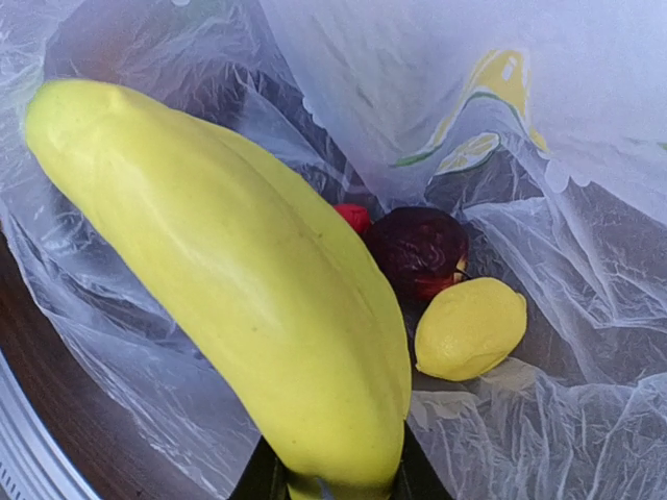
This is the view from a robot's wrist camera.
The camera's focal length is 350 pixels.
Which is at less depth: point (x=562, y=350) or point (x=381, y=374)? point (x=381, y=374)
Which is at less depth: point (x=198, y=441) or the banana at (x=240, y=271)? the banana at (x=240, y=271)
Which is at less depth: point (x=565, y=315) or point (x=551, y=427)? point (x=551, y=427)
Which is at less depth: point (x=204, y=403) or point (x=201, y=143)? point (x=201, y=143)
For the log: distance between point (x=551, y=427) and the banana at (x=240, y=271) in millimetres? 306 millimetres
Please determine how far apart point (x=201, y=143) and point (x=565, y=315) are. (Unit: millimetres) 327 millimetres
